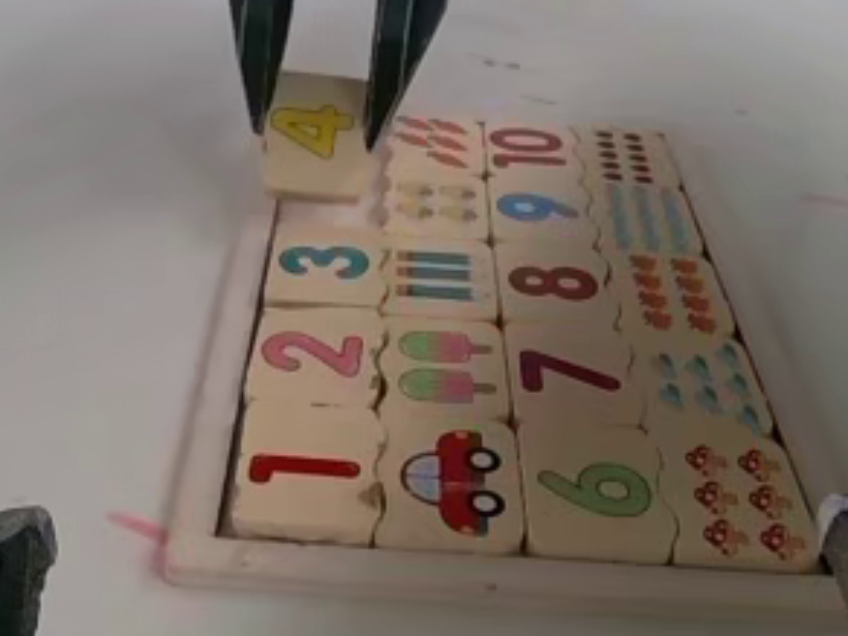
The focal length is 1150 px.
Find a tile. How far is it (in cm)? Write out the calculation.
Pixel: (306, 483)
Opposite edges: (235, 467), (377, 478)
Span in the image = √((377 - 235)² + (478 - 467)²) = 142 px
Real span ≈ 2.7 cm
Depth = focal length × real span / span in the image = 1150 × 2.7 / 142 = 21.9 cm
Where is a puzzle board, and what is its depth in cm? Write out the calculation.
Pixel: (492, 381)
Opposite edges: (214, 340), (793, 382)
Span in the image = √((793 - 214)² + (382 - 340)²) = 581 px
Real span ≈ 12.9 cm
Depth = focal length × real span / span in the image = 1150 × 12.9 / 581 = 25.5 cm
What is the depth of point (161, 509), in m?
0.213
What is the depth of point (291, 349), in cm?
25.1
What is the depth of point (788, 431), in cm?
24.0
